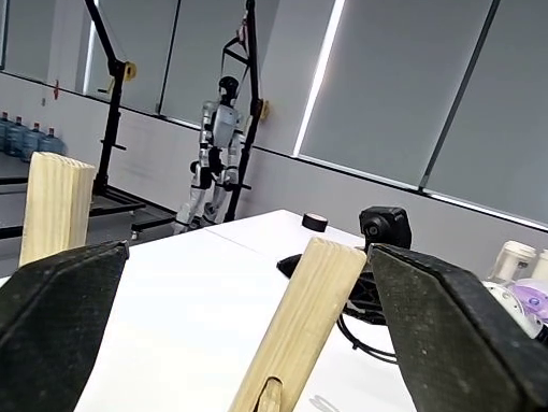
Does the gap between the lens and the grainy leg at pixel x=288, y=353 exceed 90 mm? yes
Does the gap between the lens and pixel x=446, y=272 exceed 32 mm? yes
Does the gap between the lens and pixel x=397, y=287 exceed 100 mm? no
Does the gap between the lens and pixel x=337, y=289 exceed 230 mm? no
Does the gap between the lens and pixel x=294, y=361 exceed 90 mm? yes
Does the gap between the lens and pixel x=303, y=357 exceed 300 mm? no
